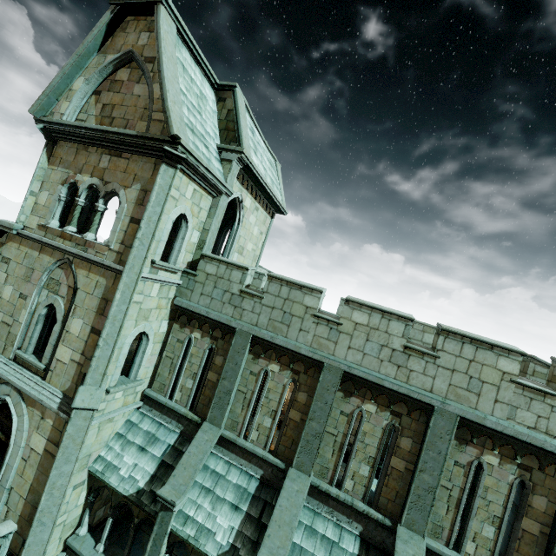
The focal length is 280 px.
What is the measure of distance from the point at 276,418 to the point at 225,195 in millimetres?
8514

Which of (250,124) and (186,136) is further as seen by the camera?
(250,124)

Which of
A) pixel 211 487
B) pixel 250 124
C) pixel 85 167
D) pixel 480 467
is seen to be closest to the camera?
pixel 480 467

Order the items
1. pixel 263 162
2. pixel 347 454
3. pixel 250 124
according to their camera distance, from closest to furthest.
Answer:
pixel 347 454
pixel 250 124
pixel 263 162

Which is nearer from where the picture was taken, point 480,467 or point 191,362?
point 480,467

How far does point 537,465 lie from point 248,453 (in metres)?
7.95

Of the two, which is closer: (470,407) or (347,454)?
(470,407)

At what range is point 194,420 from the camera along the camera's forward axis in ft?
32.0

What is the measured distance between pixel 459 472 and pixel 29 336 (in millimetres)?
13917

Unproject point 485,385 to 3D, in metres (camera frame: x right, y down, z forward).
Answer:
(5.59, 2.89, 7.50)

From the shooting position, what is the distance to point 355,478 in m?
8.26

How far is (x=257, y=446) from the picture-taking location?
9180 millimetres

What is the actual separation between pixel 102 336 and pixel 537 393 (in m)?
12.0

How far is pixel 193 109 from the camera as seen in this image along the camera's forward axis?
32.8 feet

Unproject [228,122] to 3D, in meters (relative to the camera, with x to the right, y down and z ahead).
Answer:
(-2.12, -6.58, 11.80)

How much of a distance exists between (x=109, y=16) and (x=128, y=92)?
259 centimetres

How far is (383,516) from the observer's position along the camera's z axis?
7812 millimetres

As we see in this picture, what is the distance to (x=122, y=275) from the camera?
331 inches

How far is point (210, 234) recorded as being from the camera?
36.6 feet

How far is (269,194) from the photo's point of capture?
14.5 metres

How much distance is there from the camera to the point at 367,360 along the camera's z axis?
842cm

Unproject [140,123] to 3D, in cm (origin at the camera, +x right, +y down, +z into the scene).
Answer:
(-460, -515, 929)

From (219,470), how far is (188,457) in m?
1.11
